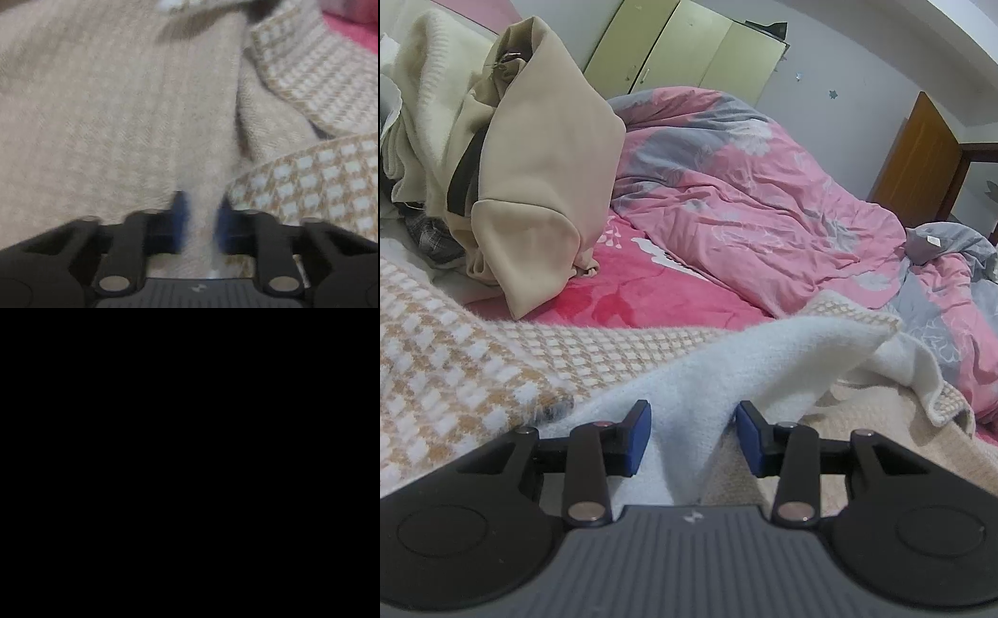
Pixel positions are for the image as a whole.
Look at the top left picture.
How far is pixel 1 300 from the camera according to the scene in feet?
0.158

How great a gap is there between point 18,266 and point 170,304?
0.038 meters

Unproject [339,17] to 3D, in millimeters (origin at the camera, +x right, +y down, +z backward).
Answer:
(176, -157, -277)

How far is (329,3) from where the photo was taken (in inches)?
10.41

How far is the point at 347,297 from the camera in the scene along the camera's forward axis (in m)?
0.049

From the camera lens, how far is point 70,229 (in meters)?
0.082

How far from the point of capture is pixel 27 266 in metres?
0.059

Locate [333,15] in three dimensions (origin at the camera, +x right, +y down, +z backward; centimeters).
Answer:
(16.8, -15.9, -27.7)

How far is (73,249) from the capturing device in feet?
0.230

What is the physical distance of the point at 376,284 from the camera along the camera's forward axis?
2.01 inches

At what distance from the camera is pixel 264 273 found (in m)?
0.062

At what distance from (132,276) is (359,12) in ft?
1.127

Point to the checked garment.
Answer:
[348,188]

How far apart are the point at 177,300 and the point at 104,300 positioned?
0.015 metres
